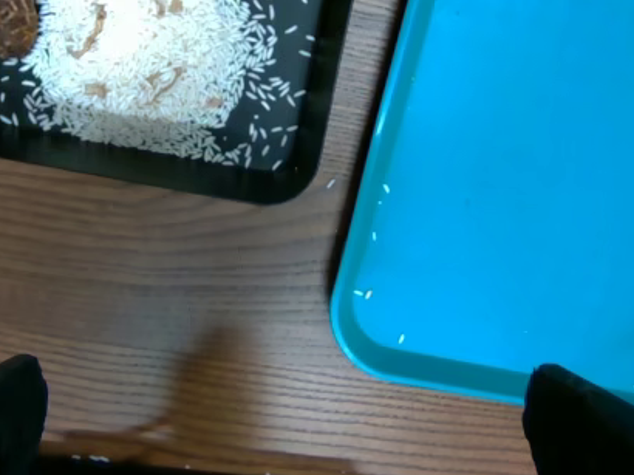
State the distance between the gripper fingertips and the teal tray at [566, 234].
[A] 0.11 m [B] 0.17 m [C] 0.08 m [D] 0.26 m
Answer: [D]
Homework: in the wrist camera image, how far above or below the gripper axis is the brown scrap at [102, 13]?
[A] down 0.05 m [B] up 0.05 m
Answer: [B]
What side-to-side motion aligns the claw with the brown scrap at [102, 13]?
[A] left 0.09 m [B] right 0.09 m
Answer: [A]
Along the approach direction, how far is the brown scrap at [102, 13] past the fingertips?
[A] 0.10 m [B] 0.20 m
Answer: [B]
